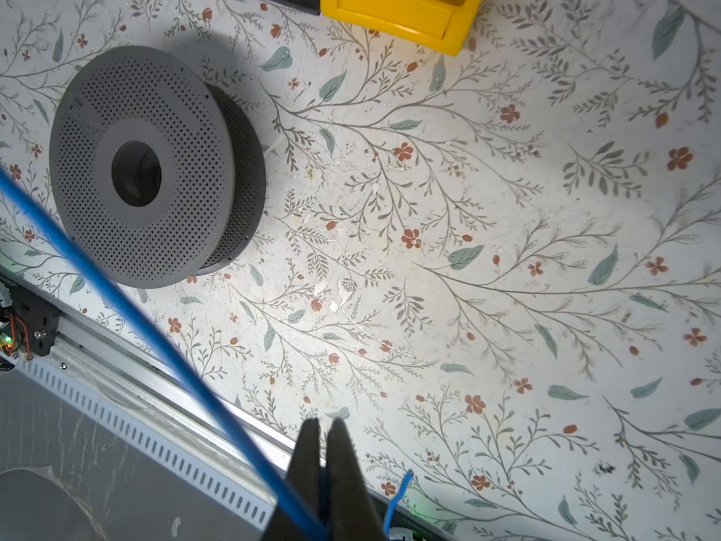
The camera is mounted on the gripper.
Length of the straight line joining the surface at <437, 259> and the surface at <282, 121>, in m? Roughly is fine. 0.20 metres.
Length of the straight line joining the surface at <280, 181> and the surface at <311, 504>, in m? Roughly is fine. 0.28 metres.
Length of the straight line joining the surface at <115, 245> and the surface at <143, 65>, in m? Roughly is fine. 0.15 metres.
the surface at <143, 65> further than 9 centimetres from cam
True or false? True.
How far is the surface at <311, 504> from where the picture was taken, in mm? 63 millimetres.
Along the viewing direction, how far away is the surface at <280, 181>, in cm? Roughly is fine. 30 centimetres.
